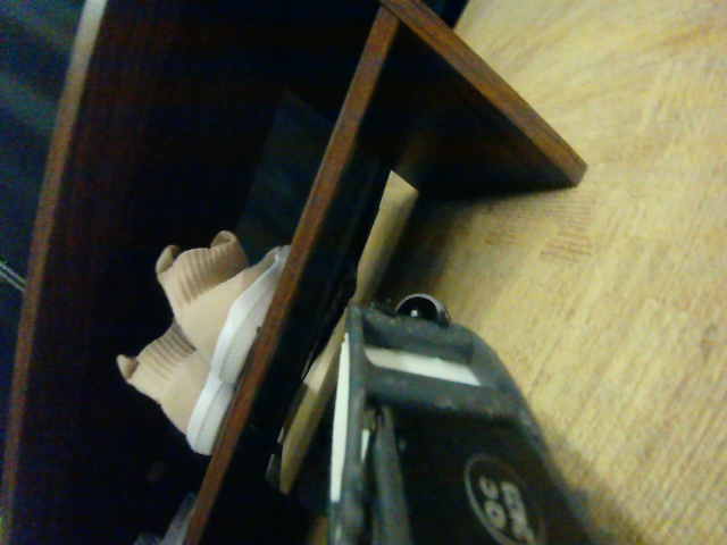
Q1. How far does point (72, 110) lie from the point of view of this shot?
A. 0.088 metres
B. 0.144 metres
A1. B.

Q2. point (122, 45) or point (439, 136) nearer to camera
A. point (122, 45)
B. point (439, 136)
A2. A.

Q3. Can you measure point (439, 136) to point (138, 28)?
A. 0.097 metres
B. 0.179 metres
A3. B.

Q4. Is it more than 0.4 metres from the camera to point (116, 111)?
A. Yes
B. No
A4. B.

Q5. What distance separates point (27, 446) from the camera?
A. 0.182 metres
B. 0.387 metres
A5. A.

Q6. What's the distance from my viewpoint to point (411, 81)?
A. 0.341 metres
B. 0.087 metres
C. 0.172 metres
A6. C.

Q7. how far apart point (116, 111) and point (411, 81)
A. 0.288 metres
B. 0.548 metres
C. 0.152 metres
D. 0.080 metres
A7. C.

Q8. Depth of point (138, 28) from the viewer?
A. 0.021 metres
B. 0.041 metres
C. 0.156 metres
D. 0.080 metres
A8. C.

